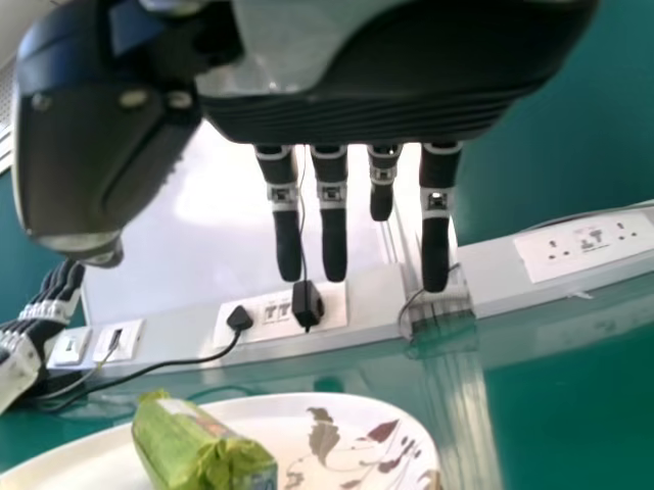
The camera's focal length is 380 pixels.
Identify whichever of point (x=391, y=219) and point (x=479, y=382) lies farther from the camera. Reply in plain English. point (x=391, y=219)
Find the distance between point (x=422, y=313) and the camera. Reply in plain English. I'd say 57 centimeters.
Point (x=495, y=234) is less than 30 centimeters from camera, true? no
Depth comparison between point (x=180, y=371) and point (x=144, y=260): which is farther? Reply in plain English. Probably point (x=144, y=260).
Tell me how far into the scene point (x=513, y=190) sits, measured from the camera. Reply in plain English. Close to 59 centimeters.
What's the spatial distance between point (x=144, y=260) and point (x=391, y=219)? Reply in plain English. It's about 50 centimeters.
